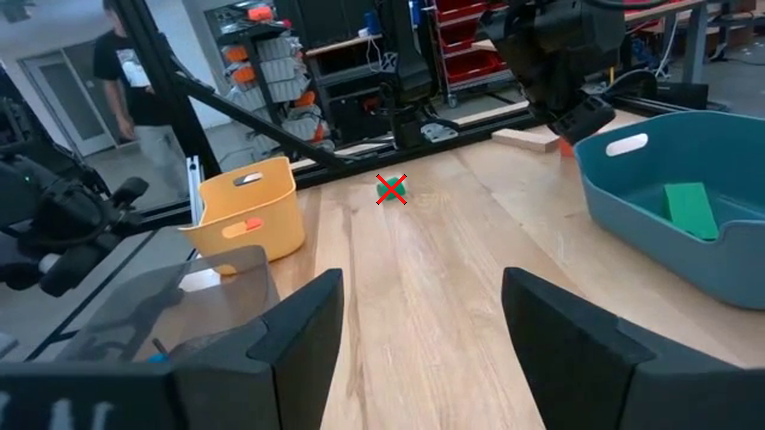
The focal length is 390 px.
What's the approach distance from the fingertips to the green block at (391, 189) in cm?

43.8 centimeters from the fingertips.

